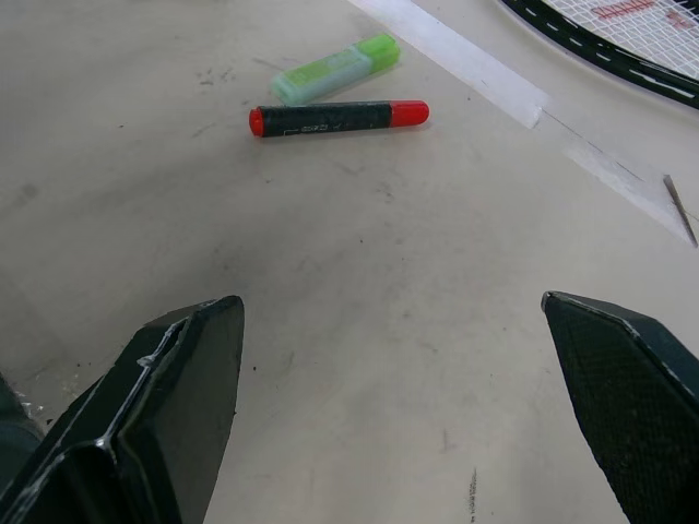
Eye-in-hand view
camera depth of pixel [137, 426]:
58 mm
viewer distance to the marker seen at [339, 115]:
252 mm
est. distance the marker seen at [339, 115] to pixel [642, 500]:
228 mm
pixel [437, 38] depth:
331 mm
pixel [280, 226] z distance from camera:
217 mm
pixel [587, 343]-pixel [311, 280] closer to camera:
pixel [587, 343]
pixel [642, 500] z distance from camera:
66 mm
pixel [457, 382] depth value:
188 mm
